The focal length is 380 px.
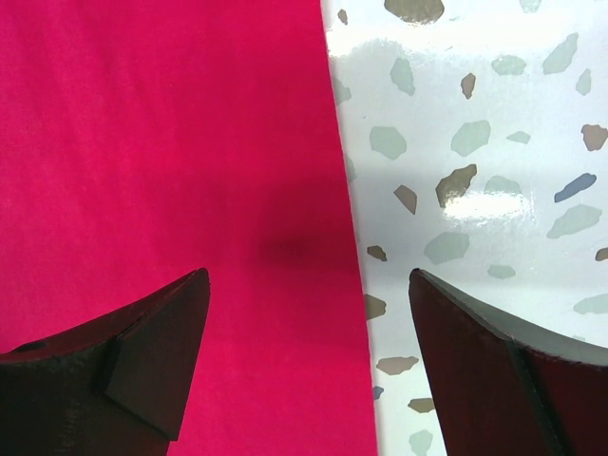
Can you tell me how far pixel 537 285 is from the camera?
164 mm

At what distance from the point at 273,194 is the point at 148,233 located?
6.5 centimetres

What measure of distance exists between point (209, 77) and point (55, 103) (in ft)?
0.234

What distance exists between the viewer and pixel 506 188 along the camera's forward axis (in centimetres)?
15.0

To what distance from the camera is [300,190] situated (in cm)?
16.0

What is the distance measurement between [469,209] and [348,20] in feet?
0.289

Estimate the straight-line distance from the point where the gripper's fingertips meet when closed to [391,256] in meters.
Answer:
0.043

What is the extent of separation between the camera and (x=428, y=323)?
0.414 ft

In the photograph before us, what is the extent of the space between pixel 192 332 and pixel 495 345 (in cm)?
9.4

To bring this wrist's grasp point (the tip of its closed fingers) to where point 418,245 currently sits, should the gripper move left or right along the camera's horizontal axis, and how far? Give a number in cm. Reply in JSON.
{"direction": "right", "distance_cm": 4.8}

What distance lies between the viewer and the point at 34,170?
6.81 inches

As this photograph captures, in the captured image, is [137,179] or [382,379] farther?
[382,379]

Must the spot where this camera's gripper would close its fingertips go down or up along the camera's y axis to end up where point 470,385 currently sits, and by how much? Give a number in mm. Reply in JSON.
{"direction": "down", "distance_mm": 20}

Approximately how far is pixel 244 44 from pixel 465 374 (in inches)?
5.28

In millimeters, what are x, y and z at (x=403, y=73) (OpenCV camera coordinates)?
(34, -60, 139)

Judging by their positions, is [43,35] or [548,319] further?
[548,319]

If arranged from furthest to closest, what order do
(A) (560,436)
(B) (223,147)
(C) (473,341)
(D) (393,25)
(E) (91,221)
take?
(E) (91,221), (B) (223,147), (D) (393,25), (C) (473,341), (A) (560,436)

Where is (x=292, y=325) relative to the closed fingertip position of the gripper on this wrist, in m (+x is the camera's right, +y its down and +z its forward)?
(-0.008, 0.028, 0.038)

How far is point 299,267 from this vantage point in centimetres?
17.4

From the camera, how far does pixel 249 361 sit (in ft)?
0.656

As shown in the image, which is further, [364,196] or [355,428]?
[355,428]

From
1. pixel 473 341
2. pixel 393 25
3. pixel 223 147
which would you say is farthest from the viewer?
pixel 223 147

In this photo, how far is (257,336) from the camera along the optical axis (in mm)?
193

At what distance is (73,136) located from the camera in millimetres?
164

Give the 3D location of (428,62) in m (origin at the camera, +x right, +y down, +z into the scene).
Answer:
(0.043, -0.063, 0.137)

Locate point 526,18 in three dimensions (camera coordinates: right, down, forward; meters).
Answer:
(0.074, -0.074, 0.127)

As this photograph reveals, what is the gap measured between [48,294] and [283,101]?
0.544 feet
